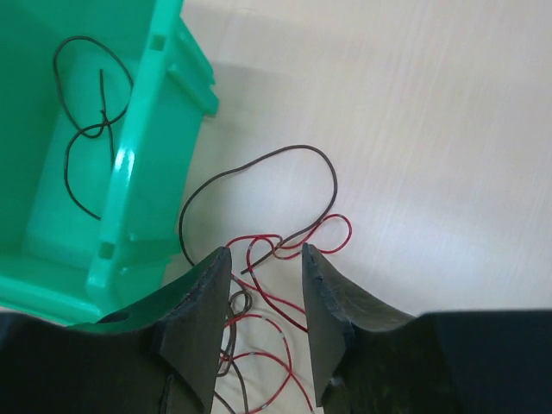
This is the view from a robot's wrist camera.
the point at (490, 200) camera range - 20.0 cm
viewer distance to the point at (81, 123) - 22.4 cm
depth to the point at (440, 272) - 20.0 cm
